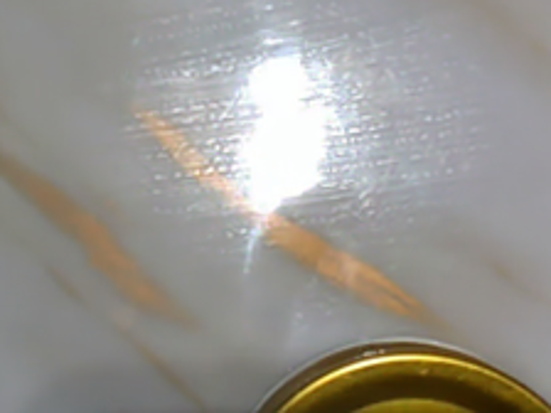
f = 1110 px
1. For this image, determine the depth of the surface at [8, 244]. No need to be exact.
21cm
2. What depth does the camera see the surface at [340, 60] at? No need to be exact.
22cm
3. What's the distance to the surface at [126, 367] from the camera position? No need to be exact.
21cm
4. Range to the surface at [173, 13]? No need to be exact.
22cm
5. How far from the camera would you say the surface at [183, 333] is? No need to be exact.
21cm
